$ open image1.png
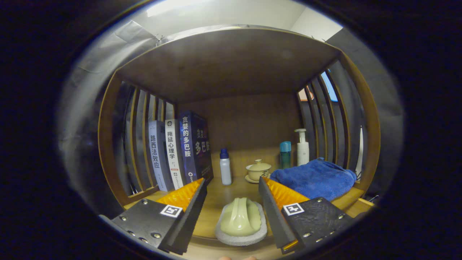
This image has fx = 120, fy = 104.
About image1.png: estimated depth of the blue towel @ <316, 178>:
19.8 centimetres.
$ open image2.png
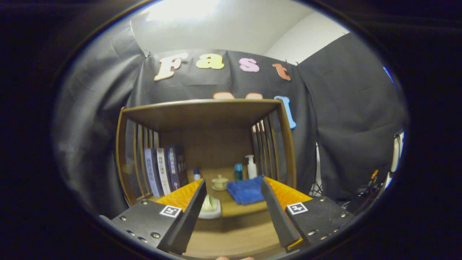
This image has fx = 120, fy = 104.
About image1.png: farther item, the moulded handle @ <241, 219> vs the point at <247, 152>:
The point at <247, 152>.
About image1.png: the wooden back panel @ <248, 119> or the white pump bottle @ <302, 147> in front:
The white pump bottle.
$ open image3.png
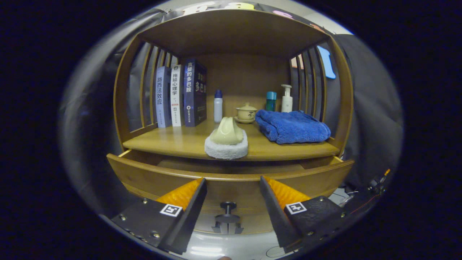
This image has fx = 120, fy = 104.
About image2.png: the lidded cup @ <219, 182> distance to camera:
49.3 centimetres.
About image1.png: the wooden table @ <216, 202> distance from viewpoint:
24.4 centimetres.
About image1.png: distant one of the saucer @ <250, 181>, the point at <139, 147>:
The saucer @ <250, 181>.
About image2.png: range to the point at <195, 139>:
63.2 centimetres.
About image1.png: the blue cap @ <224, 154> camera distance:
37.0 centimetres.
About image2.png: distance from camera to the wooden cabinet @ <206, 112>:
41.1 centimetres.
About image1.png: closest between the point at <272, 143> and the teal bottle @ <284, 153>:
The teal bottle @ <284, 153>.
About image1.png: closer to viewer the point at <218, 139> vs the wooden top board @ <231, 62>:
The wooden top board @ <231, 62>.
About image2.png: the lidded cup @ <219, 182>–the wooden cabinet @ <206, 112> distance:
35.3 centimetres.
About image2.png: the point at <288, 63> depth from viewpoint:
109.9 centimetres.
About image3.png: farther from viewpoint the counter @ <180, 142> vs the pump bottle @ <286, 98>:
The pump bottle.
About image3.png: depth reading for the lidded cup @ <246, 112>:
41.4 centimetres.
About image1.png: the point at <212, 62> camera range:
22.4 centimetres.
